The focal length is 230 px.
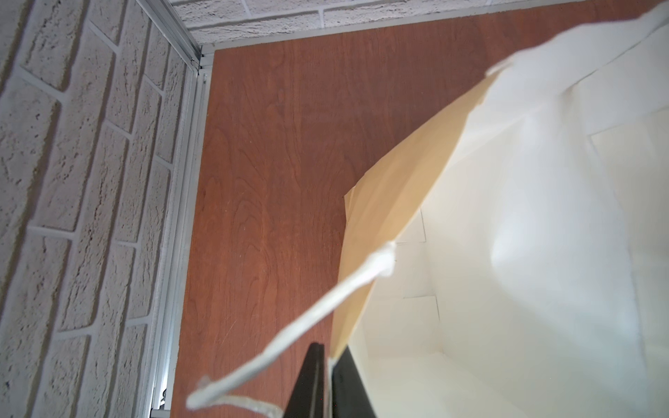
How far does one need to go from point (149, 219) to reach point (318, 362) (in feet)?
1.438

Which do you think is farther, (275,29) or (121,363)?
(275,29)

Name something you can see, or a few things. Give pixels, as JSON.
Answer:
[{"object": "tan paper", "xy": [394, 187]}, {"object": "white cord handle", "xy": [326, 300]}]

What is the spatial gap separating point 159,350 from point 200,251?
0.161 meters

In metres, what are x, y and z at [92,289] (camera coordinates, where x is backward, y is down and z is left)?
(-0.308, 0.094, 0.313)

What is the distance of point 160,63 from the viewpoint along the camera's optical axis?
0.428 m

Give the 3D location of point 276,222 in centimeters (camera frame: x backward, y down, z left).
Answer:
(-38.6, 1.3, 8.8)

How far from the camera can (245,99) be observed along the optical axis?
457 mm

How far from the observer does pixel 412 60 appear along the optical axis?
0.420 metres

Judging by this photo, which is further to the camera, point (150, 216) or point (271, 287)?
point (150, 216)

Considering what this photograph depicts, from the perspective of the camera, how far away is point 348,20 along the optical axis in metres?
0.475

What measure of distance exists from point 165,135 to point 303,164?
266 mm

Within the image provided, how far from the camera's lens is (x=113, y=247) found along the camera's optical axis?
0.337 m

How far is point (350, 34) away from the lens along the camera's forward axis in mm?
452

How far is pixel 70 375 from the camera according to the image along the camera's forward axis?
281mm

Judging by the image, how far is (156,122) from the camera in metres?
0.417

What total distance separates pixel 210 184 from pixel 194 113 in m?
0.163
